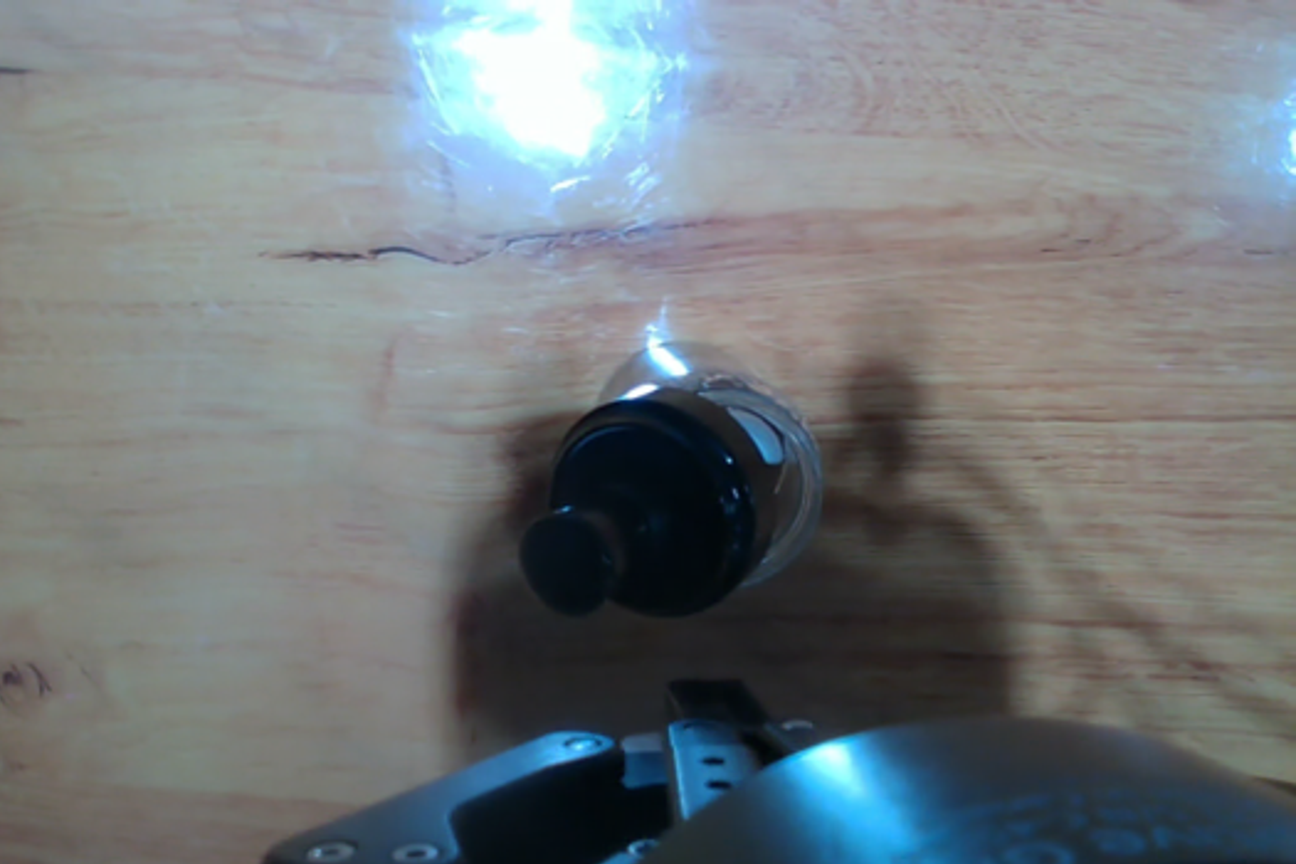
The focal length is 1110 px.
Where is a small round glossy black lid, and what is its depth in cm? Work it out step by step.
Location: (650, 531)
Edges: (619, 604), (705, 399)
Size in pixels = sqrt((705 - 619)^2 + (604 - 399)^2) = 222 px
Real size: about 6.1 cm
Depth = focal length * real size / size in pixels = 1110 * 6.1 / 222 = 30.5 cm
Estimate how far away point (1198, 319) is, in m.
0.408
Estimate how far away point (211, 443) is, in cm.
42.6
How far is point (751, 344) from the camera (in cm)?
41.3
